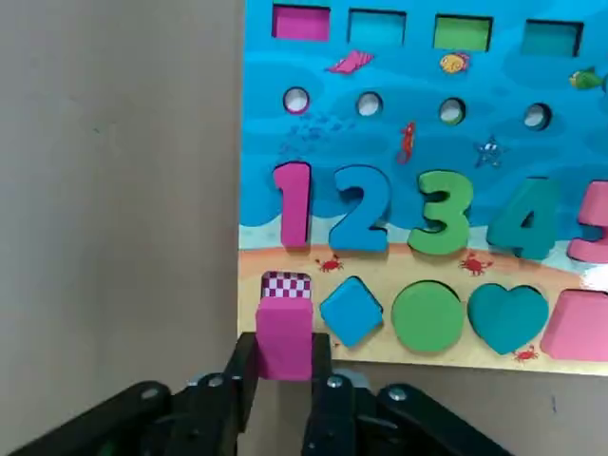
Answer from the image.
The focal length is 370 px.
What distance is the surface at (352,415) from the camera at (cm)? Estimated at 9.1 centimetres.
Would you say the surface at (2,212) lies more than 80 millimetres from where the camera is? yes
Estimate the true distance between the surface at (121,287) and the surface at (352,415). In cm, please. That's roughly 14.4 centimetres.
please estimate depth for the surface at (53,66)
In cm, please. Close to 16.8 centimetres.
